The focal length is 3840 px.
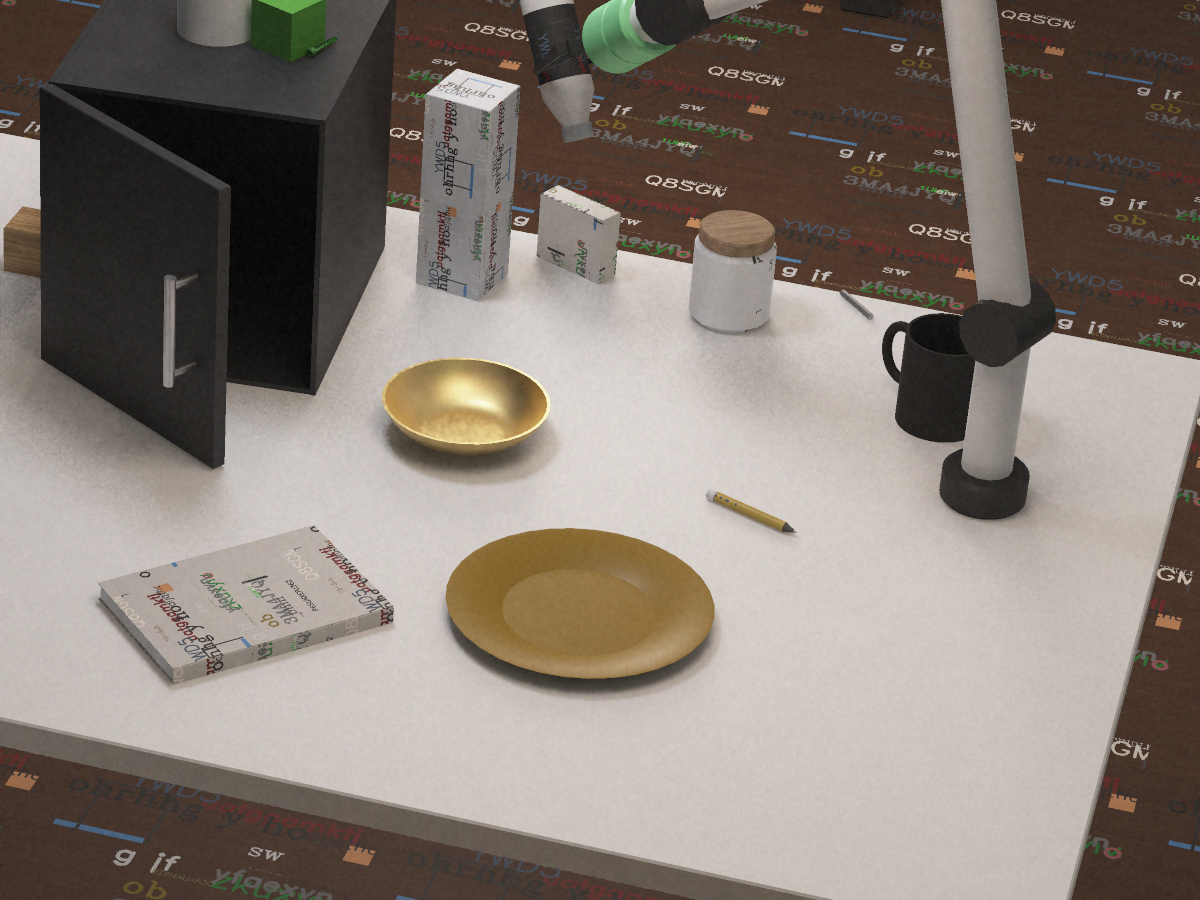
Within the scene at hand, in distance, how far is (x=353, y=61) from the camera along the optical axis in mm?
3629

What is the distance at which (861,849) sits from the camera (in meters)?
3.122

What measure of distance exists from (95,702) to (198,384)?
1.323 ft

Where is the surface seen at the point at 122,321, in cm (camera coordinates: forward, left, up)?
(356.8, 44.4, 11.9)

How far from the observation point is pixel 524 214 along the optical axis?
5578mm

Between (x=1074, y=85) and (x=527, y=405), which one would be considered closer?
(x=527, y=405)

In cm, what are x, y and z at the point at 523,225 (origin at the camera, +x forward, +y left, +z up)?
(554.8, 11.1, 32.4)

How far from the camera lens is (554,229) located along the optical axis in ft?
12.828

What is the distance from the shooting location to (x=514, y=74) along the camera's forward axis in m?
5.970

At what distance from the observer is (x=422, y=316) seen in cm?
381.8

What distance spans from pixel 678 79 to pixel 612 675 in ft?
9.266

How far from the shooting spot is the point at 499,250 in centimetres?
386.5

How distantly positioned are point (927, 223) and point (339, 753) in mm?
2622

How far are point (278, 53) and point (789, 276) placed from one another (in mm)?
1941

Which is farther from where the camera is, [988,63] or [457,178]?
[457,178]

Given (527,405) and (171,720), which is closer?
(171,720)

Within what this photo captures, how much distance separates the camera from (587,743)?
322.1 centimetres
